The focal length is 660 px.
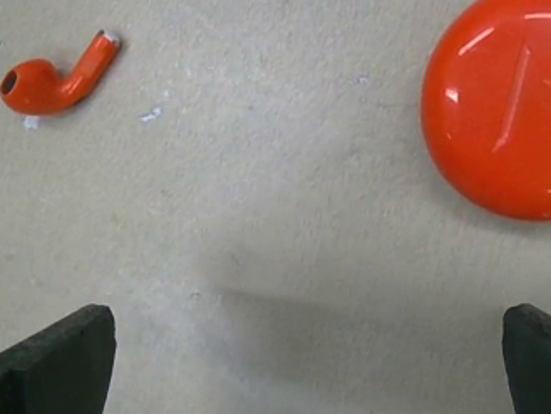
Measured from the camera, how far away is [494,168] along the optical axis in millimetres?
131

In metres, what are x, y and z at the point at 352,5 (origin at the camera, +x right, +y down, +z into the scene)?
(0.018, -0.047, 0.156)

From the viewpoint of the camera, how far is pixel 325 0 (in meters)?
0.158

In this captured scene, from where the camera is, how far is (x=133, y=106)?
177 mm

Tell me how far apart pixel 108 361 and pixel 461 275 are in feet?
0.276

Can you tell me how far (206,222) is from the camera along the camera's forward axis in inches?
6.85

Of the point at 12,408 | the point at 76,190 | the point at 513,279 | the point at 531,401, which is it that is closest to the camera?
the point at 12,408

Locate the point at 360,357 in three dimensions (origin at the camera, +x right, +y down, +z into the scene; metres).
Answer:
(0.022, 0.038, 0.165)

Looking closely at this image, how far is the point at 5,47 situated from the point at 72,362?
10.2 centimetres

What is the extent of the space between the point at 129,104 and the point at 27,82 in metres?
0.025

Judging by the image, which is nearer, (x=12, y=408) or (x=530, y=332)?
(x=12, y=408)

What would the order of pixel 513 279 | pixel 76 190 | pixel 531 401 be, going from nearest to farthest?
pixel 531 401 → pixel 513 279 → pixel 76 190

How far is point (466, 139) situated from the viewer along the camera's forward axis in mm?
133

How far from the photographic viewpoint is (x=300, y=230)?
0.545 ft

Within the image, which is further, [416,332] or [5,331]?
[5,331]

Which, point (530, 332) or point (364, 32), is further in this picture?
point (364, 32)

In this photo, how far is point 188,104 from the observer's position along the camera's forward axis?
17.2 cm

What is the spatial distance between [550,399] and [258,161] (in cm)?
8.8

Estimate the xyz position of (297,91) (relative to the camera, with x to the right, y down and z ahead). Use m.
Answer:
(0.005, -0.028, 0.162)

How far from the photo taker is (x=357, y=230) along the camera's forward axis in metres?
0.162

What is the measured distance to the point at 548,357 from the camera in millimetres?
118

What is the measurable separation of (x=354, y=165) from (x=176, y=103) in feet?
0.161

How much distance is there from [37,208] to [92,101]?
0.035 metres
